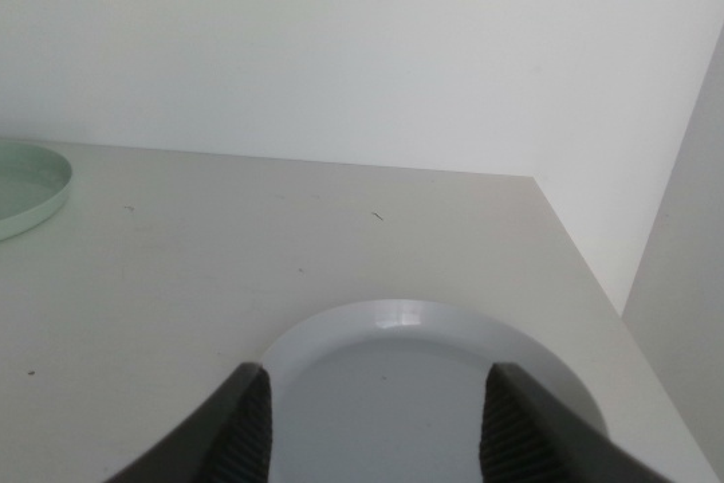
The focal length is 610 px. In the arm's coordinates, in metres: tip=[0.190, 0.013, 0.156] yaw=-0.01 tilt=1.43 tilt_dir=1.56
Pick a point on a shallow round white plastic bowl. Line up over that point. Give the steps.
Shallow round white plastic bowl: at (378, 368)
Spot straight below the gripper: below the picture
Gap right in the picture ≈ 0.019 m
Gap up in the picture ≈ 0.192 m
Picture right, in the arm's axes = (cos(yaw), sin(yaw)) = (cos(-0.01), sin(-0.01)) = (1.000, -0.010)
Picture up, in the arm's axes = (-sin(yaw), cos(yaw)) = (0.010, 1.000)
Move = gap right × picture right + gap up × picture up = 0.019 × (1.000, -0.010) + 0.192 × (0.010, 1.000) = (0.021, 0.192) m
Target = tip + move = (0.190, 0.013) + (0.021, 0.192) = (0.211, 0.205) m
Length of the move = √(0.021² + 0.192²) = 0.193 m
Lined up before moving (within 0.02 m)? 0.193 ≥ 0.02, so no
